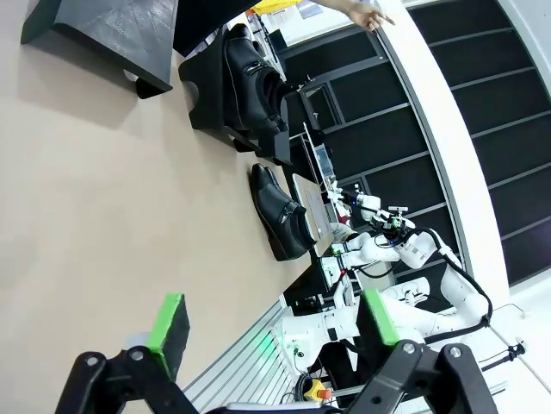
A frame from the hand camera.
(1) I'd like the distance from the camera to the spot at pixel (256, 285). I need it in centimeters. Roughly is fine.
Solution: Roughly 63 centimeters
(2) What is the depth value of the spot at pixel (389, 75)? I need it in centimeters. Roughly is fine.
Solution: Roughly 446 centimeters
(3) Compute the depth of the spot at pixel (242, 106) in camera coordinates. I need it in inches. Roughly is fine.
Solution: Roughly 23 inches
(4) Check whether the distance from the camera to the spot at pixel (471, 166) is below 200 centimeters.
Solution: No
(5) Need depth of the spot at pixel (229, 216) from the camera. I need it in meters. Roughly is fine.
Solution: Roughly 0.62 meters
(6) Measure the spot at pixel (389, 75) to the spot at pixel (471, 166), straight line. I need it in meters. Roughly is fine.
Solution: Roughly 1.92 meters
